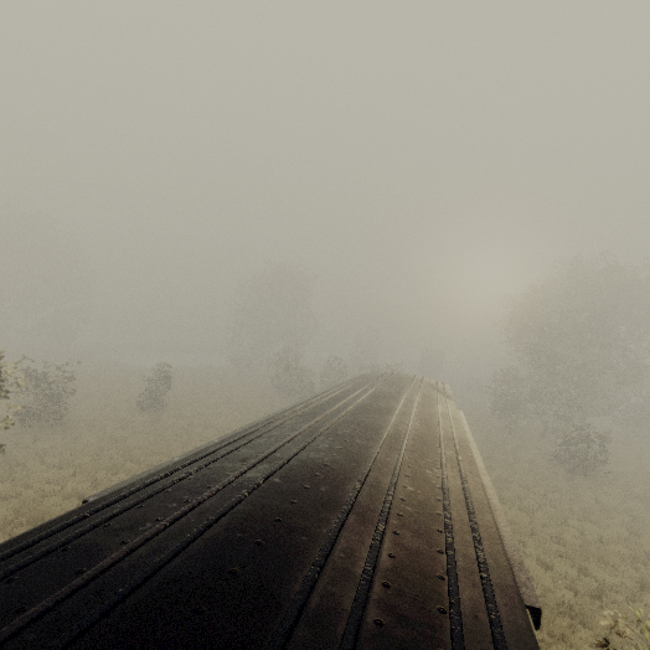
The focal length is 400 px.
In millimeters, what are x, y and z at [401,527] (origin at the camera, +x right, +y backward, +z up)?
(613, -3069, -1627)

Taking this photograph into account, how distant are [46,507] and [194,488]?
1262 centimetres

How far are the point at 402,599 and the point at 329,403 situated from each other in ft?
19.4

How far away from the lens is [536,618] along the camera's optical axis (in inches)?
98.1

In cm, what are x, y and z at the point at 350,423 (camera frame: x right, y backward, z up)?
(41, -614, -156)

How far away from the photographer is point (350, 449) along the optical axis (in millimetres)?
4764

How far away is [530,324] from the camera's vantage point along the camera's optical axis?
2985cm

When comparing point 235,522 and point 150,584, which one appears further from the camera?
point 235,522

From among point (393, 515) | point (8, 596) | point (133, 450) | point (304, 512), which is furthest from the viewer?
point (133, 450)

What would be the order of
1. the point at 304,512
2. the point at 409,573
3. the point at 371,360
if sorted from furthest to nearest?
1. the point at 371,360
2. the point at 304,512
3. the point at 409,573

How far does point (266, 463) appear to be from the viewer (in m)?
4.16

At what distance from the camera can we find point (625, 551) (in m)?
13.2

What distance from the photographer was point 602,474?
845 inches

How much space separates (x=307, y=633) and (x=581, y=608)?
40.6 feet

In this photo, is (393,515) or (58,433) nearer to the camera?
(393,515)

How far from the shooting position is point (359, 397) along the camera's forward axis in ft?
29.1

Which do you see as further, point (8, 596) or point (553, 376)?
point (553, 376)

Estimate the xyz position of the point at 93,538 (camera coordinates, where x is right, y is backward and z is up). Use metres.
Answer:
(-1.54, -2.65, -1.44)

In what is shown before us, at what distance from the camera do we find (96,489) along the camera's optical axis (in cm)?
1563

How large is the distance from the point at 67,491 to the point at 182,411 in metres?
13.6
